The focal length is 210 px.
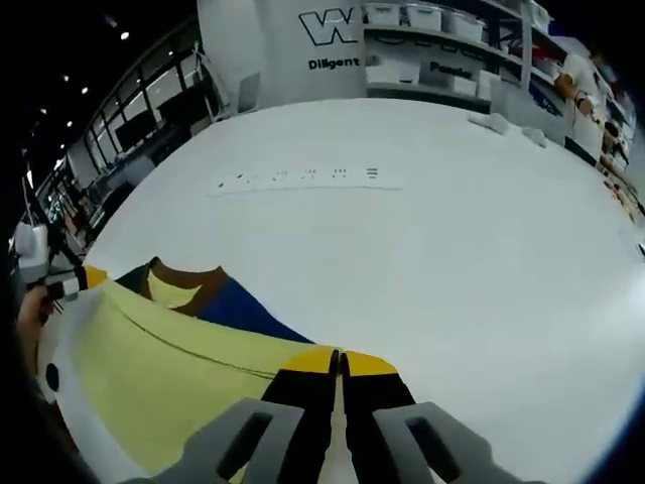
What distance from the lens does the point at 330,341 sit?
0.444 feet

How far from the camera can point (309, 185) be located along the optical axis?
25.5 centimetres

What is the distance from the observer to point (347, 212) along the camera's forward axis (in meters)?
0.215

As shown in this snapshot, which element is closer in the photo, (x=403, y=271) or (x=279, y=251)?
(x=403, y=271)

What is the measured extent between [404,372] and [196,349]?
153 mm

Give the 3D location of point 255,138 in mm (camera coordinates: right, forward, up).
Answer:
(-184, 421, 266)

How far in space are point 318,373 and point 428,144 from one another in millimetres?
382

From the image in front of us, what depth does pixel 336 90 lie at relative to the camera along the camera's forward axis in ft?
5.954

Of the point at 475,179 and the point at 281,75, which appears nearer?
the point at 475,179

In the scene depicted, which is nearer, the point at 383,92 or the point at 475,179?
the point at 475,179

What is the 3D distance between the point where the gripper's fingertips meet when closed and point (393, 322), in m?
0.033

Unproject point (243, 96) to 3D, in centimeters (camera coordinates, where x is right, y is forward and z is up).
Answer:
(-87.4, 149.6, 150.2)

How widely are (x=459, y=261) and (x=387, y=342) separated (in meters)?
0.096

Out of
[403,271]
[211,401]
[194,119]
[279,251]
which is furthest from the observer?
[194,119]

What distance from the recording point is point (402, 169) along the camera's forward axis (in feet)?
0.860

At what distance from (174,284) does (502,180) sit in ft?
1.479

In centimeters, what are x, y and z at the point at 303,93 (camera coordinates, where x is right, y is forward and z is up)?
(-33.8, 185.3, 176.2)

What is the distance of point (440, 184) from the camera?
0.776 ft

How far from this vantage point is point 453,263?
0.535ft

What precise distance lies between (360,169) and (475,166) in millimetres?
192

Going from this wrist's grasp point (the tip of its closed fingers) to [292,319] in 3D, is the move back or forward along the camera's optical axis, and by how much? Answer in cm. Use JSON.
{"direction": "forward", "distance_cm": 2.1}

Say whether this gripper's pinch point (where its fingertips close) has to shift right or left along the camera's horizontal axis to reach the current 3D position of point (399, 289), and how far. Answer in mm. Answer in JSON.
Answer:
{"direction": "right", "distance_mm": 38}

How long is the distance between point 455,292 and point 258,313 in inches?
5.96

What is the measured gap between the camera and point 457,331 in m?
0.127

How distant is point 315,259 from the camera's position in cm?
18.1

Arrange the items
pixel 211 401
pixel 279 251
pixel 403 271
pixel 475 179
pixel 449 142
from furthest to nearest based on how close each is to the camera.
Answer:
pixel 449 142 > pixel 475 179 > pixel 279 251 > pixel 403 271 > pixel 211 401

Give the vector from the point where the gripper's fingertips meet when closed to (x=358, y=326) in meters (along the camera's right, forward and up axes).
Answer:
(0.005, 0.013, 0.005)
